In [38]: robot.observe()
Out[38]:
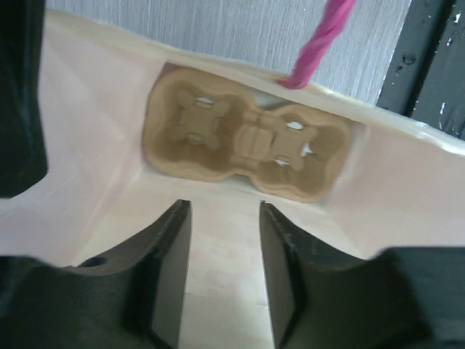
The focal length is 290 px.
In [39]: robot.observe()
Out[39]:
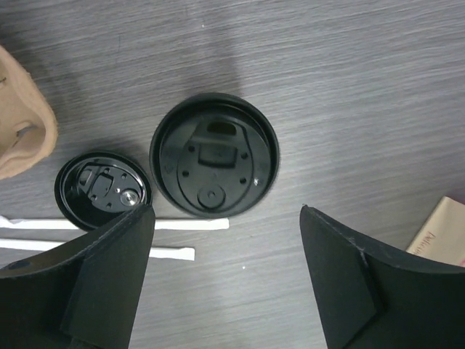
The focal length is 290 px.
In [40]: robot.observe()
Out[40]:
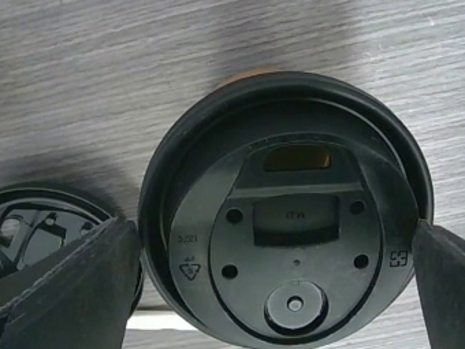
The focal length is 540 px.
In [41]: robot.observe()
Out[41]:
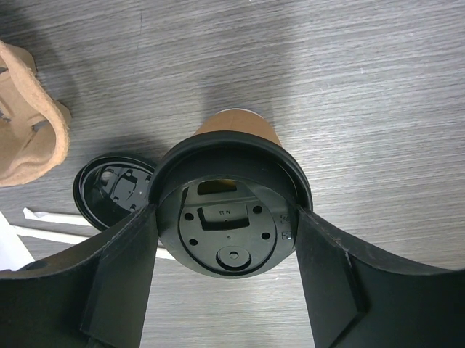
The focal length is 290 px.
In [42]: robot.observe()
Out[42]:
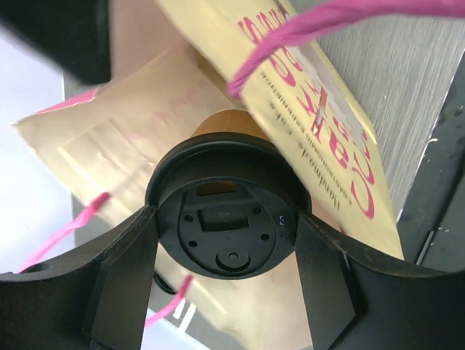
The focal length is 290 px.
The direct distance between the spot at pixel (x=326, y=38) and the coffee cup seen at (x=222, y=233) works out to 30.8 centimetres.
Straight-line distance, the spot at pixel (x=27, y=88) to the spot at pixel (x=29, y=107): 4.0 centimetres.
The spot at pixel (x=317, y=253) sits 10.0 centimetres from the camera.
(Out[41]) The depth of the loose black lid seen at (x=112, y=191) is 25.7 centimetres.
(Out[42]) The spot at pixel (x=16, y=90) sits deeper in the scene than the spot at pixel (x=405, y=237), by 20.4 centimetres.
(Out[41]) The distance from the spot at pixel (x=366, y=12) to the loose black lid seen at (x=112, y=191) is 23.9 centimetres.
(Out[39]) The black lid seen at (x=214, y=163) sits 18.4 centimetres from the camera.
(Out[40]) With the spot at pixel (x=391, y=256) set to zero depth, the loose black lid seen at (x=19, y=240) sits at 12.5 centimetres.
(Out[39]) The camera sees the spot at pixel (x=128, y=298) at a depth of 11.0 centimetres.
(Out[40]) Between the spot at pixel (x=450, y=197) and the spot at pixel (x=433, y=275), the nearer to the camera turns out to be the spot at pixel (x=433, y=275).
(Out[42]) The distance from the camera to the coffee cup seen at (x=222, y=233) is 14.6 centimetres.
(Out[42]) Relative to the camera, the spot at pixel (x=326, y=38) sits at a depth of 34.8 centimetres.
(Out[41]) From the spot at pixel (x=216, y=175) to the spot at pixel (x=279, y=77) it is 11.7 centimetres.
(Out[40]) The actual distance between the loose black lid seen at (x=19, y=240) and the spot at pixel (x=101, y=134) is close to 7.0 centimetres.
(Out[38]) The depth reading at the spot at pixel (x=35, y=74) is 6.3 centimetres.
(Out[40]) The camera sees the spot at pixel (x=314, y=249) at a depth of 14.8 centimetres.
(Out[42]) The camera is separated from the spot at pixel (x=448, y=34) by 29.1 centimetres.
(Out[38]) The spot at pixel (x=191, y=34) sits 33.3 centimetres from the camera.
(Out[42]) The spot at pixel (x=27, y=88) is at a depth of 58.1 centimetres.
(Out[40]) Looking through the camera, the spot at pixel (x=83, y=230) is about 26.9 centimetres away.
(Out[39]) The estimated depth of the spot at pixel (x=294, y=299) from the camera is 36.3 centimetres.
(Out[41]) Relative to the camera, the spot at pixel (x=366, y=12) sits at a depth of 17.9 centimetres.
